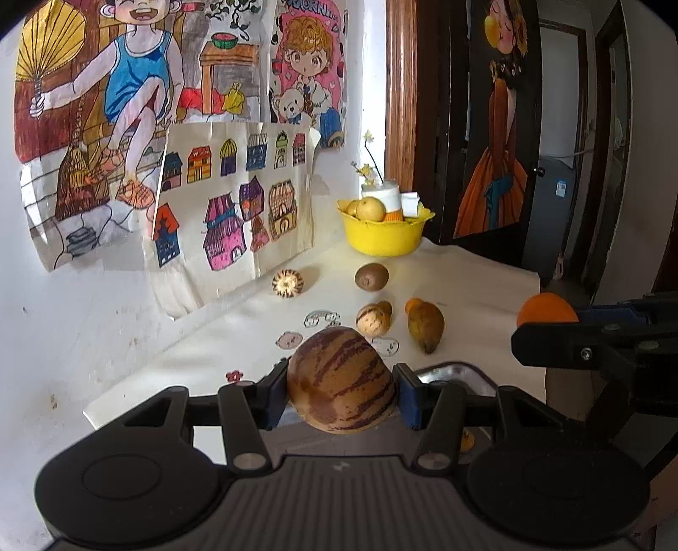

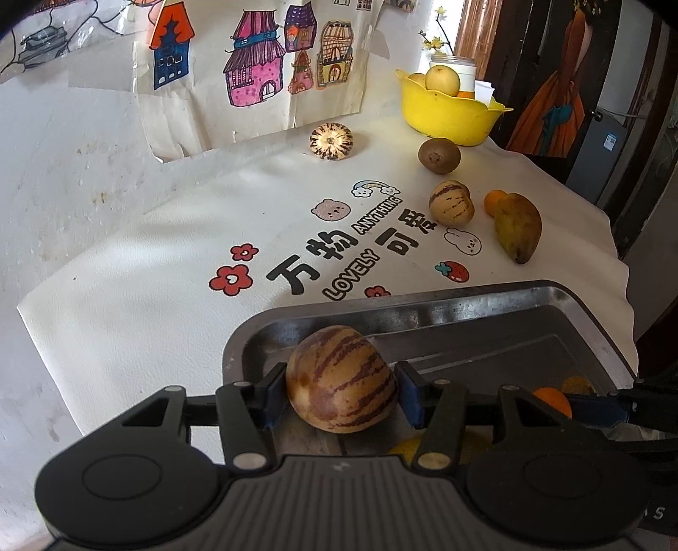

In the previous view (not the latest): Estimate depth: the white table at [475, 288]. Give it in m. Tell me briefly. I'd estimate 0.577 m.
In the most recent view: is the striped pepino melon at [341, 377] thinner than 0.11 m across yes
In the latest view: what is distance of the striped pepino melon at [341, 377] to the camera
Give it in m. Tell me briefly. Around 0.121 m.
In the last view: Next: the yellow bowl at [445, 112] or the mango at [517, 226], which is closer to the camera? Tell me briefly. The mango is closest.
